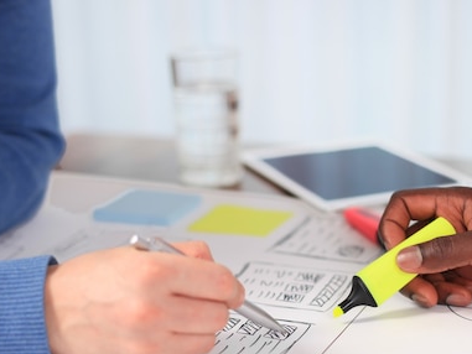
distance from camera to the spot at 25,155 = 123.5 centimeters.
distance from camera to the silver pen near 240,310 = 96.1 centimeters.
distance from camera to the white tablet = 134.8 centimeters.
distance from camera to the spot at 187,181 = 136.4 centimeters.
